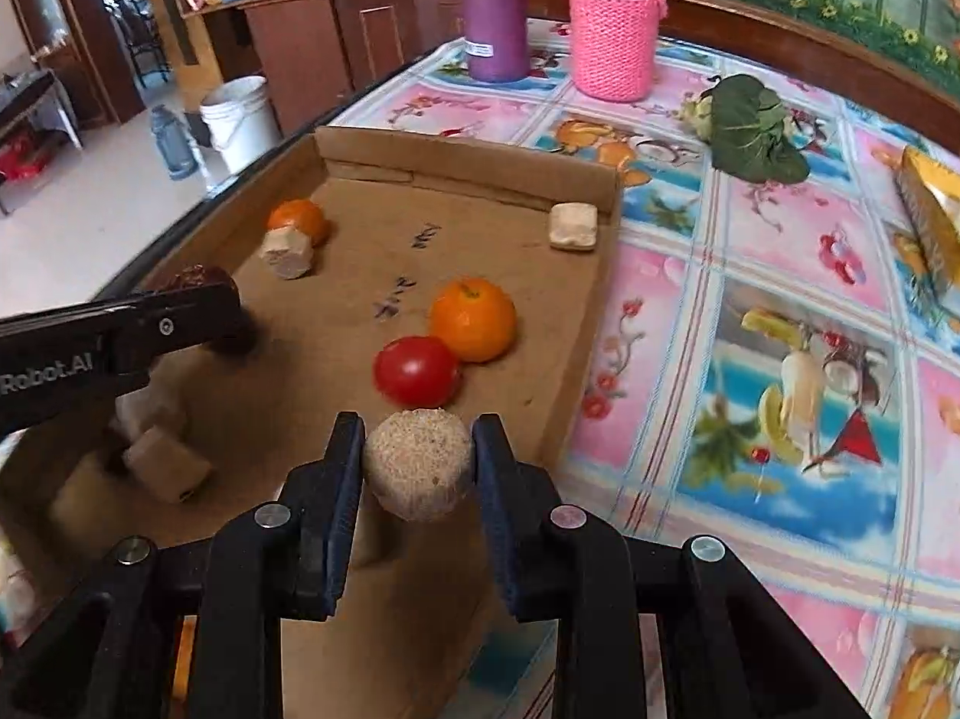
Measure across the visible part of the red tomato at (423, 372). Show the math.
True size ≈ 3.3 cm
Edges: (372, 372), (461, 372)
Size in pixels = 461 - 372 = 89 px
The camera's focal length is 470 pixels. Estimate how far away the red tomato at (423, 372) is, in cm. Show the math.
Distance from the camera = focal length * true size / size in pixels = 470 * 3.3 / 89 = 17.4 cm
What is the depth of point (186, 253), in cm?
23.8
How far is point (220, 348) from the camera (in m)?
0.219
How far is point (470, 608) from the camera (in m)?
0.131
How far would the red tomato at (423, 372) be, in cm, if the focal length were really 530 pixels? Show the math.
Distance from the camera = focal length * true size / size in pixels = 530 * 3.3 / 89 = 19.7 cm
